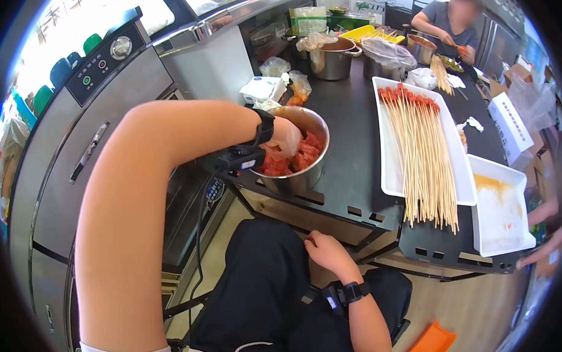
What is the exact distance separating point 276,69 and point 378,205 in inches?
20.63

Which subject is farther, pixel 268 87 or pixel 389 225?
pixel 268 87

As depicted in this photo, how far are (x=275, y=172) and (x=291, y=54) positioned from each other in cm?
63.1

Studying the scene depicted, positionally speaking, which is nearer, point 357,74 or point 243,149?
point 243,149

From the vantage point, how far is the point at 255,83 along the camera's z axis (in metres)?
0.519

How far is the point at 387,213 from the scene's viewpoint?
32.8cm

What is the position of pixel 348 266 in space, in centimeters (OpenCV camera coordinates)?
(11.7, 15.8, 28.5)

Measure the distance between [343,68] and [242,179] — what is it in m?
0.486

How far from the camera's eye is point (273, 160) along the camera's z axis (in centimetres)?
34.7

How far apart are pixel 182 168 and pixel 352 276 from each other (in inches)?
40.13

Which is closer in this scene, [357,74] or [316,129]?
[316,129]

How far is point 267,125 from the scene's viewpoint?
0.800 ft

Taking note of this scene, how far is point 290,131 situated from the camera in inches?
11.30

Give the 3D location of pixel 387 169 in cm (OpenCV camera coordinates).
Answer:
(23.5, -1.5, 37.0)

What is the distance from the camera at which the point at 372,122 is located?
469 mm

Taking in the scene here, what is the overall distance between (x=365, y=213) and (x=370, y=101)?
384 mm

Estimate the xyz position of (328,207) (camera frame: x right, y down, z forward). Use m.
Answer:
(0.092, 0.061, 0.359)

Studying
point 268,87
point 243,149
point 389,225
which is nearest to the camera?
point 243,149

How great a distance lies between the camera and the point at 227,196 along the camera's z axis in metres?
0.820

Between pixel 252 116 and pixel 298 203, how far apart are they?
0.211 metres

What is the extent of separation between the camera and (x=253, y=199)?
2.889 feet

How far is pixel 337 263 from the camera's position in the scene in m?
0.295

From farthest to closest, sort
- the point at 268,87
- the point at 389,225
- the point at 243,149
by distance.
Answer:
the point at 268,87, the point at 389,225, the point at 243,149
